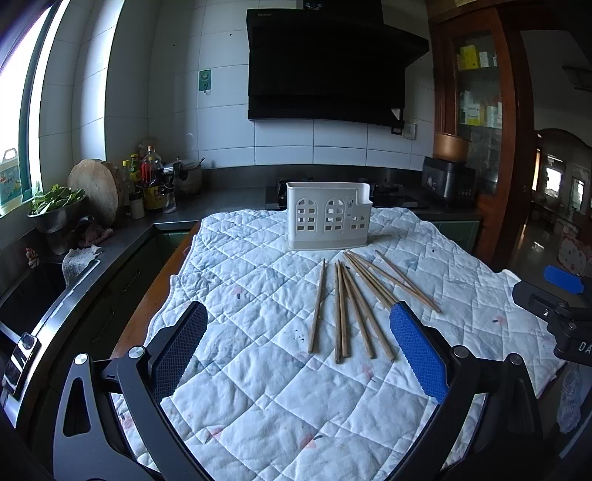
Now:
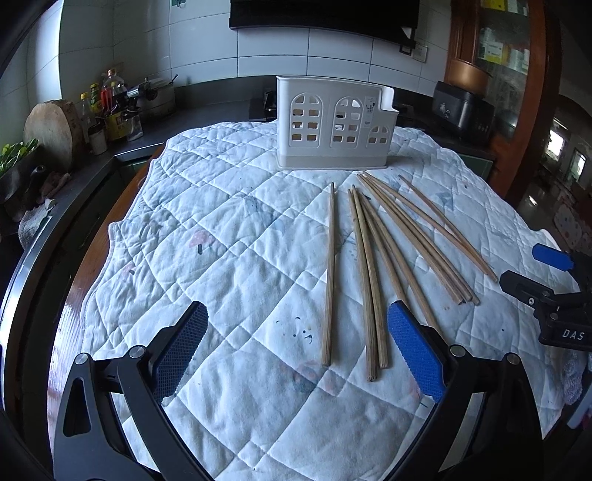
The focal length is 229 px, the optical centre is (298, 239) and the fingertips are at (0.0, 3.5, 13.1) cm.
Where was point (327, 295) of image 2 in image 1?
[314, 320]
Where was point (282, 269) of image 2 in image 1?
[289, 308]
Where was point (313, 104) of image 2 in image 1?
[311, 205]
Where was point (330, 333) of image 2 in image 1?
[313, 338]
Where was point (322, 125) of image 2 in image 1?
[317, 219]
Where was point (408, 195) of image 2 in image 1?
[379, 264]
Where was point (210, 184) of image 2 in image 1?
[241, 258]
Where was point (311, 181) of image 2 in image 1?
[310, 258]
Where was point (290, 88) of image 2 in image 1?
[295, 194]
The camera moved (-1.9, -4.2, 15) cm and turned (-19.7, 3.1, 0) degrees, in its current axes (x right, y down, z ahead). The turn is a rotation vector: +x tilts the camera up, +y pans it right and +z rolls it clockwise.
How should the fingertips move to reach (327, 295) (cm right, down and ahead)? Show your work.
In image 1: (314, 320)
Lens distortion: too large to triangulate
Estimated depth ≈ 18.2 cm
Right of the camera = (x − centre x) × depth / focal length = (327 − 298) × 18.2 / 229 = 2.3 cm
Down from the camera = (y − centre y) × depth / focal length = (295 − 239) × 18.2 / 229 = 4.5 cm
From the fingertips = (right, down, depth) − fingertips = (2.3, 4.5, 18.2) − (0.0, 3.5, 13.1) = (2.3, 1.0, 5.1) cm
Between the fingers? no
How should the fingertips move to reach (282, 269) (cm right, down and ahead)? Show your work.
In image 1: (289, 308)
Lens distortion: too large to triangulate
Estimated depth ≈ 20.6 cm
Right of the camera = (x − centre x) × depth / focal length = (282 − 298) × 20.6 / 229 = -1.4 cm
Down from the camera = (y − centre y) × depth / focal length = (269 − 239) × 20.6 / 229 = 2.7 cm
From the fingertips = (right, down, depth) − fingertips = (-1.4, 2.7, 20.6) − (0.0, 3.5, 13.1) = (-1.4, -0.8, 7.5) cm
Between the fingers? no
